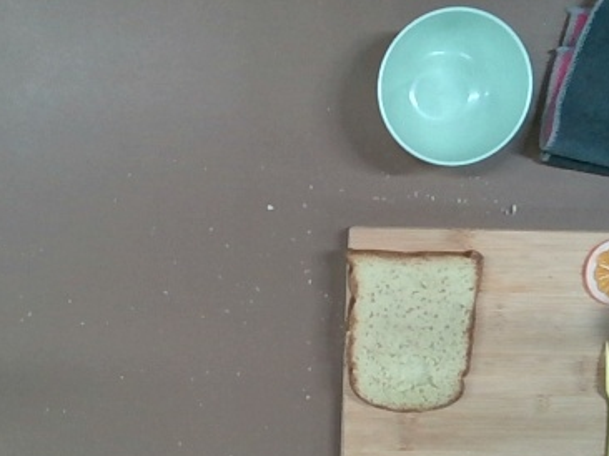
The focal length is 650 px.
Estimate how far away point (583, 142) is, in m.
0.534
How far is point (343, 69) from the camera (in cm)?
55.1
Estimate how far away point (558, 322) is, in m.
0.566
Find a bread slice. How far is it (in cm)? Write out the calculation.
Pixel: (411, 315)
Opposite edges: (412, 410), (415, 254)
Apparent size = √((415 - 412)² + (410 - 254)²) = 156 px
Actual size ≈ 14.0 cm
Distance from the camera = focal length · actual size / apparent size = 650 · 14.0 / 156 = 58.3 cm
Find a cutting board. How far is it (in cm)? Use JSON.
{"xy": [526, 426], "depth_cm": 58.4}
